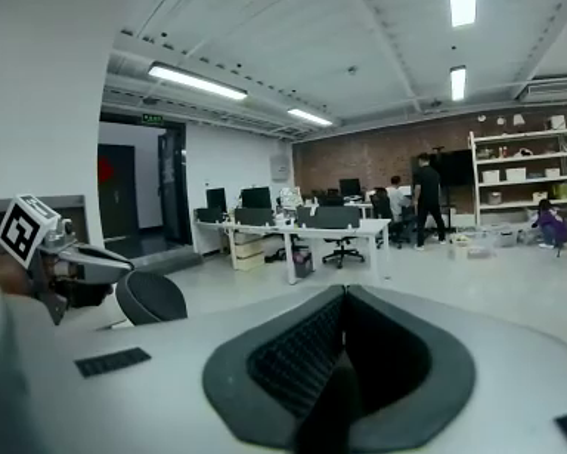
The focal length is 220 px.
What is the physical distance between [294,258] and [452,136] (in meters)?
3.99

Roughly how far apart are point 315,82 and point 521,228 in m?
4.26

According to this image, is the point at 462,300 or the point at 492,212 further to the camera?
the point at 492,212

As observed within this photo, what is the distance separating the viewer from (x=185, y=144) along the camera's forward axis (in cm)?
440.5

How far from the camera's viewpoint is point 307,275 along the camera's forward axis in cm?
329.0

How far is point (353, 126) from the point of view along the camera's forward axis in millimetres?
4841

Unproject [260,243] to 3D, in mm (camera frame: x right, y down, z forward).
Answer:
(-413, 294, 4157)

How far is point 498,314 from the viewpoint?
54.20 inches

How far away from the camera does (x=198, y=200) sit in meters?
4.74

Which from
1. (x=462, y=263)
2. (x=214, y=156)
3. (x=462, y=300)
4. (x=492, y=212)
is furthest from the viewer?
(x=214, y=156)

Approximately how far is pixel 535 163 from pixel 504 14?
3015mm

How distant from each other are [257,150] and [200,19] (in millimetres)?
3976

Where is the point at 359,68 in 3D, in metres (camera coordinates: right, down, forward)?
(1.012, -2.271, 2.567)

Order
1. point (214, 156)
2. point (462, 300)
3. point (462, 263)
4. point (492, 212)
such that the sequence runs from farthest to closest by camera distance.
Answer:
point (214, 156) → point (492, 212) → point (462, 263) → point (462, 300)

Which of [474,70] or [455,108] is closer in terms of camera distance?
[474,70]

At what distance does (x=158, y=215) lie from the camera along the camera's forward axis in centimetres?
513.0

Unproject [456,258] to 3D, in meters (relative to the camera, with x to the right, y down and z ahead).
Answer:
(2.501, 0.583, 2.712)

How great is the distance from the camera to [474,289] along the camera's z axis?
186.4 centimetres

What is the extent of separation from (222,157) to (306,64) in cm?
303.8

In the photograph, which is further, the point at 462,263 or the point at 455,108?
the point at 455,108

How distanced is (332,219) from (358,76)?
232.4 centimetres

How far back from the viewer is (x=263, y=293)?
293.4cm

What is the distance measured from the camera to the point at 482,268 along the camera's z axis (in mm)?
2190
